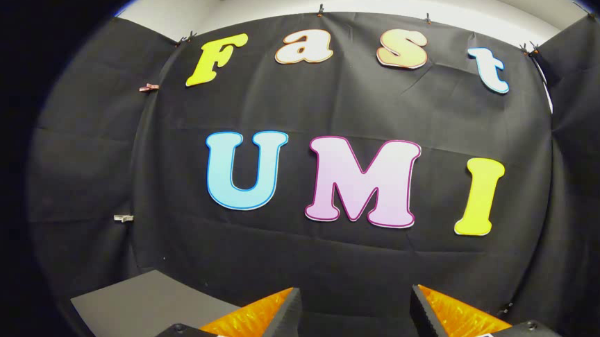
The black cloth wall @ (353, 114) appears at a camera distance of 28 inches.
Measured in 3D, the distance from pixel (385, 179) to the black cloth wall @ (353, 114) is 11 inches.
The distance between the lens and pixel (543, 254) is 16 inches.
The camera is separated from pixel (225, 199) by 32 inches.
Seen from the camera, pixel (255, 129) lies at a depth of 31 inches.
Pixel (245, 155) is more remote from the camera than pixel (374, 252) by 5 inches.
The camera sees pixel (287, 192) at a depth of 30 inches.
